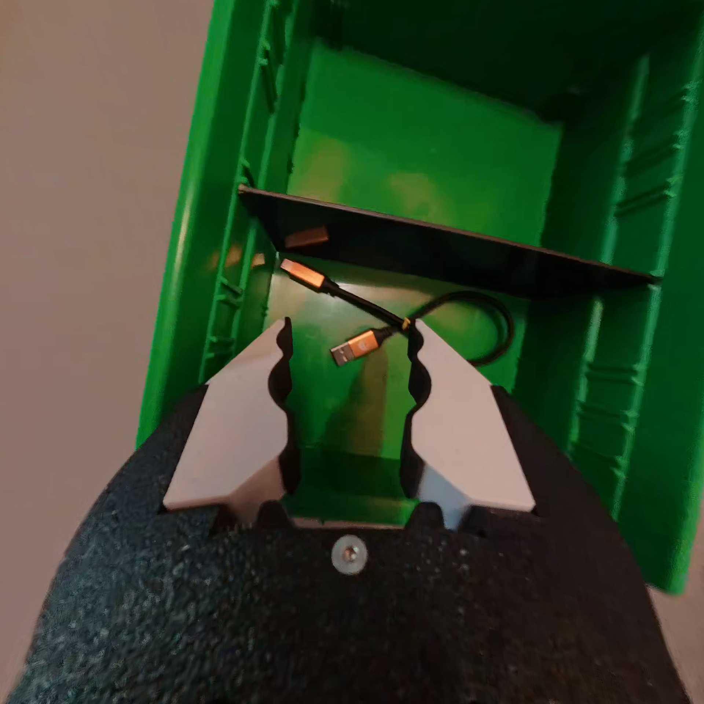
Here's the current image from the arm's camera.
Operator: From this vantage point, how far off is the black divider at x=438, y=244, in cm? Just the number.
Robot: 14.4
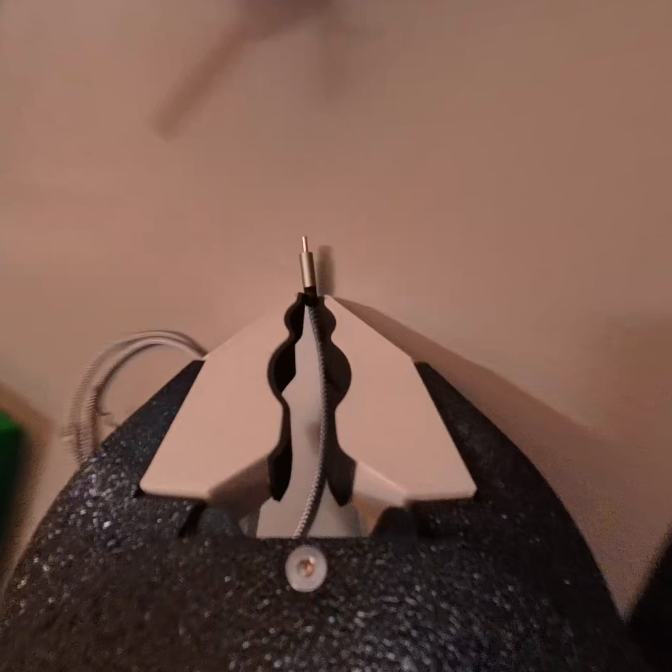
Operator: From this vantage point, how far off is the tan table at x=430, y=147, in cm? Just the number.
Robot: 14.7
